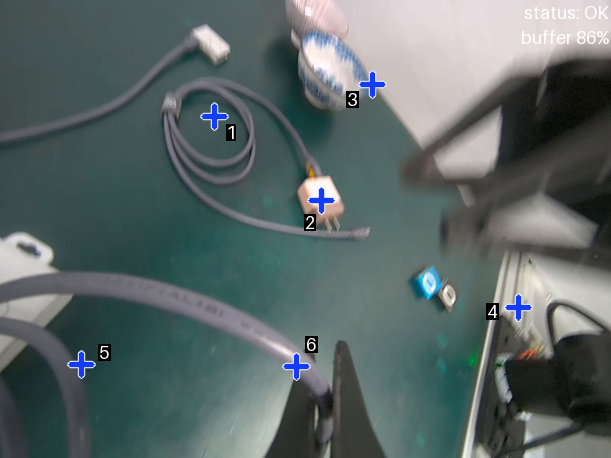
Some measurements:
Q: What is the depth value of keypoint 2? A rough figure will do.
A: 29 cm.
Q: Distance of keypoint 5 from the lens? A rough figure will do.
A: 17 cm.
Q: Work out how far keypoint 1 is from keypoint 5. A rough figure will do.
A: 24 cm.
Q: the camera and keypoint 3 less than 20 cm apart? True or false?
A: False.
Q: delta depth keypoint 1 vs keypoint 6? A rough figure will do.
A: 23 cm.
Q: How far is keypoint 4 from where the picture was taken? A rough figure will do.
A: 46 cm.
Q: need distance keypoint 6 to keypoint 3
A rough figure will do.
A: 57 cm.
